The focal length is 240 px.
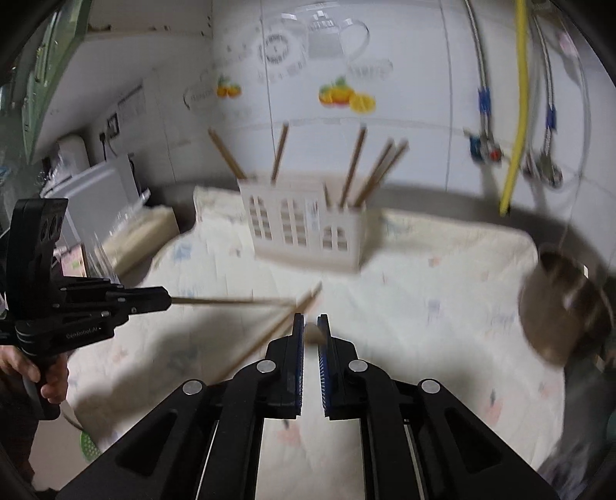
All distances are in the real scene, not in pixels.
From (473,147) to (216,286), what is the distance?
0.493m

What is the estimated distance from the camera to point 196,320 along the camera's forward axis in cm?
30.5

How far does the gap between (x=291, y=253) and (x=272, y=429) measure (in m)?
0.261

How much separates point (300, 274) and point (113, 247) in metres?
0.446

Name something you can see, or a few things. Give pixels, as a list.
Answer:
- metal bowl [562,308]

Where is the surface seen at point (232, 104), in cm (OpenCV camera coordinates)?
(-15.5, -32.6, 39.7)

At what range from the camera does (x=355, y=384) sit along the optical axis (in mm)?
70

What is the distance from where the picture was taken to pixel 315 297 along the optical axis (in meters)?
0.328

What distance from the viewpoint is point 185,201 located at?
1.818 feet

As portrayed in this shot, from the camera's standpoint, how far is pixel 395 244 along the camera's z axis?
402mm

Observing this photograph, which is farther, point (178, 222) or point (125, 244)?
point (178, 222)

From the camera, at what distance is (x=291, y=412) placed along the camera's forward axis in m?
0.061

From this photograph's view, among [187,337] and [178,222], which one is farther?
[178,222]

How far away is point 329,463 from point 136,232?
594 millimetres

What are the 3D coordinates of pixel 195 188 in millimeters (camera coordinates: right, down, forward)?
(-278, -180, 520)

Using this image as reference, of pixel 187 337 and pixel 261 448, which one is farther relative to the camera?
pixel 187 337

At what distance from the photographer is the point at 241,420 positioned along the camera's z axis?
50mm

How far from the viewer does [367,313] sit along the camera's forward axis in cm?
29.6
